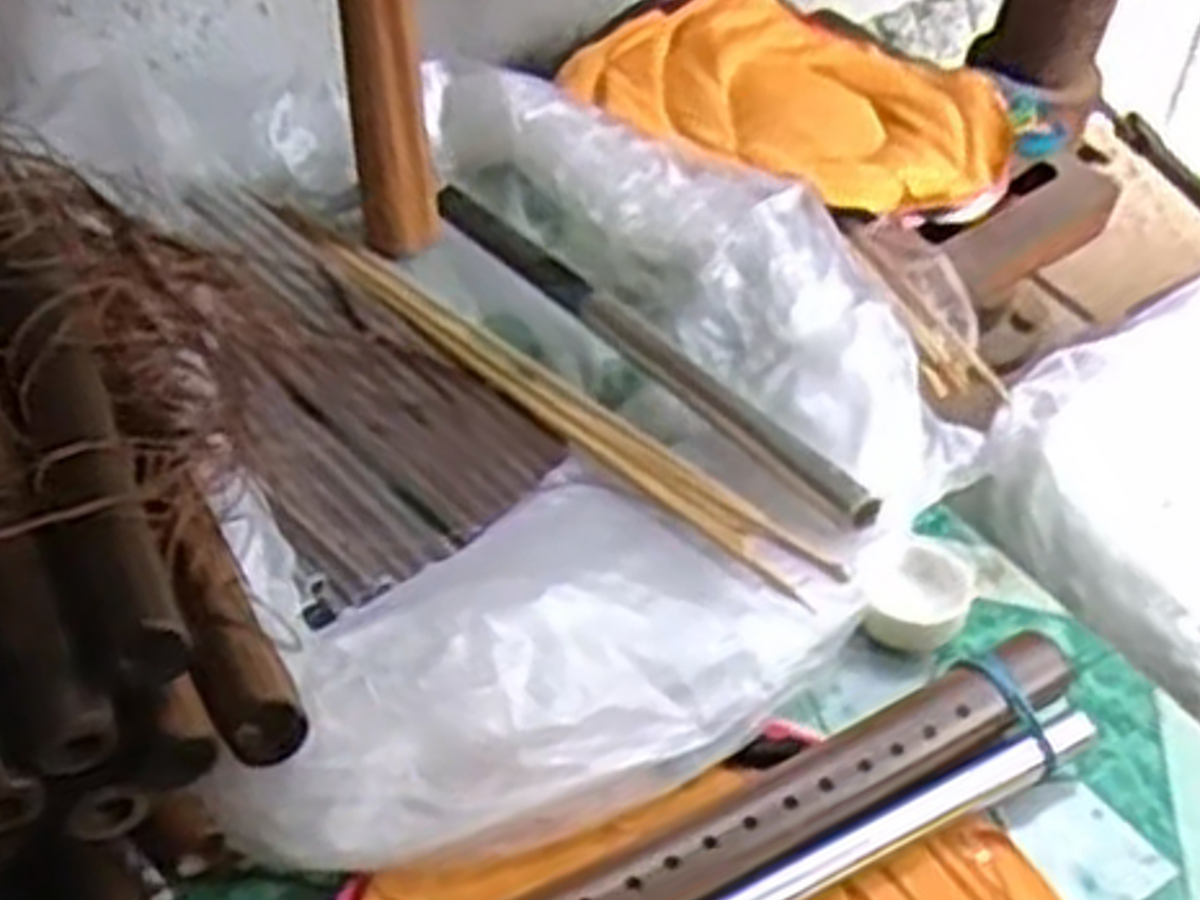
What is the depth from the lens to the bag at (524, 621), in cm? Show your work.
Opposite edges: (19, 116), (969, 446)
Real size parallel to the image plane ≈ 29.2 cm
Apparent size = √((969 - 19)² + (446 - 116)²) = 1006 px
Focal length ≈ 1770 px
Distance from the camera = focal length × real size / apparent size = 1770 × 29.2 / 1006 = 51.4 cm
